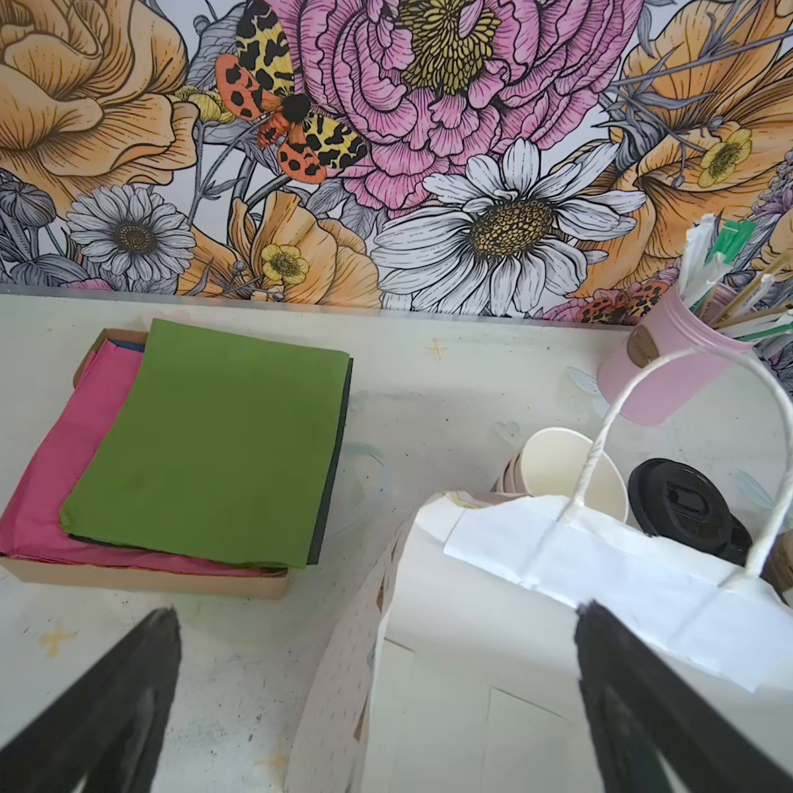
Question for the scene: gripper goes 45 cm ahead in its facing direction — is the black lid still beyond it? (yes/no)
No
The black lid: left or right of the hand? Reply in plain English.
Confirmed: right.
